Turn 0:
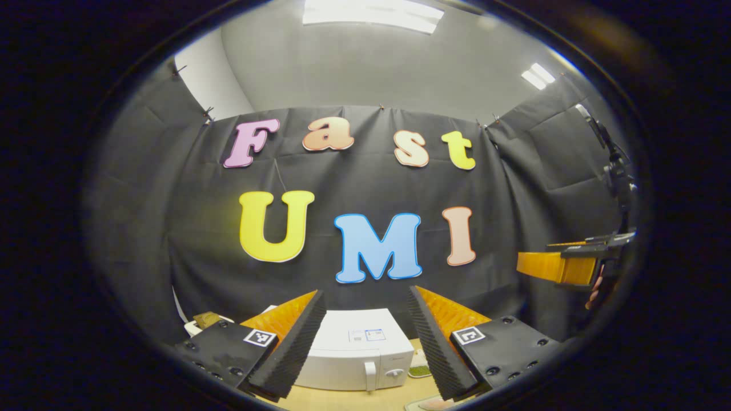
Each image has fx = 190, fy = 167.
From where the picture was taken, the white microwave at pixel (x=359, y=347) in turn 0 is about 31.8 centimetres away.
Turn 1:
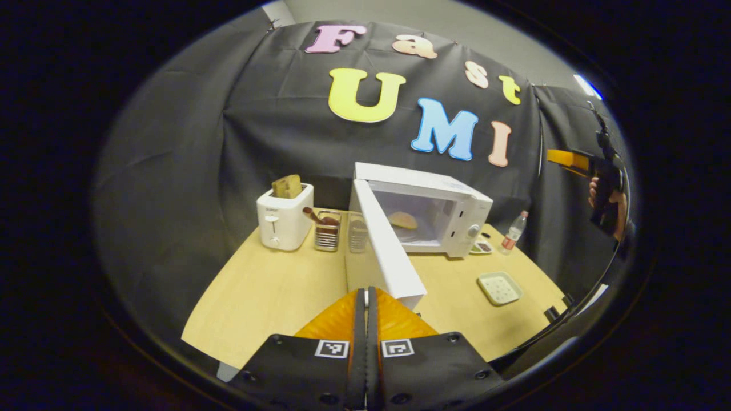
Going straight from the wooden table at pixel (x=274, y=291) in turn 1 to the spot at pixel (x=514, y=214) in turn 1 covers 145.4 centimetres.
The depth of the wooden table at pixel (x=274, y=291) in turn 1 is 36.0 centimetres.
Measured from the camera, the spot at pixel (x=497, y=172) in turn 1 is 88.8 centimetres away.
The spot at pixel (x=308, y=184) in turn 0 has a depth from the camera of 77.1 centimetres.
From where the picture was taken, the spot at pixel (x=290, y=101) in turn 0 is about 203.5 centimetres away.
